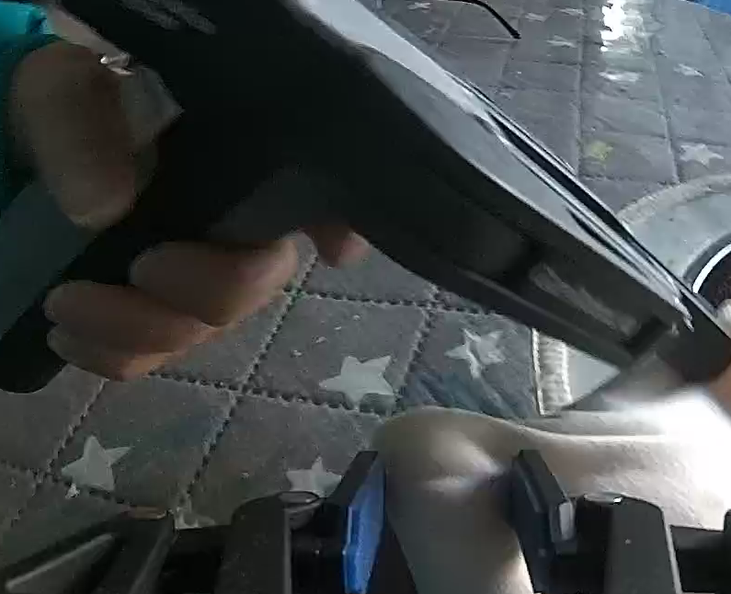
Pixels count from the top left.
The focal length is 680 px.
(1) Tell me which of the spot at (245, 212) and the spot at (290, 521) sits nearer to the lens.
Solution: the spot at (290, 521)
(2) What's the distance from my viewpoint to the spot at (332, 56)?
Solution: roughly 3.6 in
(3) I'd like the distance from the camera to the spot at (291, 92).
Solution: roughly 3.7 in
(4) Which one is less deep in the scene, the spot at (149, 490) or the spot at (357, 554)?
Solution: the spot at (357, 554)
